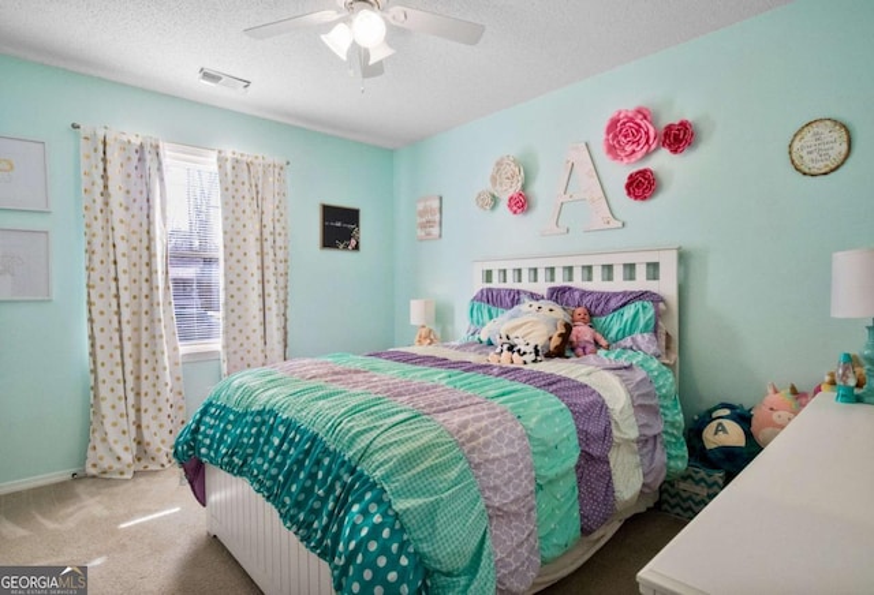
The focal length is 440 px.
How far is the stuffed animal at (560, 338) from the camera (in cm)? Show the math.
Endpoints: (565, 322), (554, 357)
Real span ≈ 20.7 cm
Span in the image = √((565 - 554)² + (357 - 322)²) = 37 px
Depth = focal length · real span / span in the image = 440 · 20.7 / 37 = 246.2 cm
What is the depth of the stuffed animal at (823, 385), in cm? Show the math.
Endpoints: (834, 371), (811, 396)
Real span ≈ 14.5 cm
Span in the image = √((834 - 811)² + (396 - 371)²) = 34 px
Depth = focal length · real span / span in the image = 440 · 14.5 / 34 = 187.6 cm
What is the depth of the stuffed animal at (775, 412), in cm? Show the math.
Endpoints: (795, 389), (752, 436)
Real span ≈ 29.4 cm
Span in the image = √((795 - 752)² + (436 - 389)²) = 64 px
Depth = focal length · real span / span in the image = 440 · 29.4 / 64 = 202.1 cm
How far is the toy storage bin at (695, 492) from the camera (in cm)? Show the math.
Endpoints: (666, 512), (710, 469)
Real span ≈ 30.8 cm
Span in the image = √((710 - 666)² + (512 - 469)²) = 62 px
Depth = focal length · real span / span in the image = 440 · 30.8 / 62 = 218.6 cm
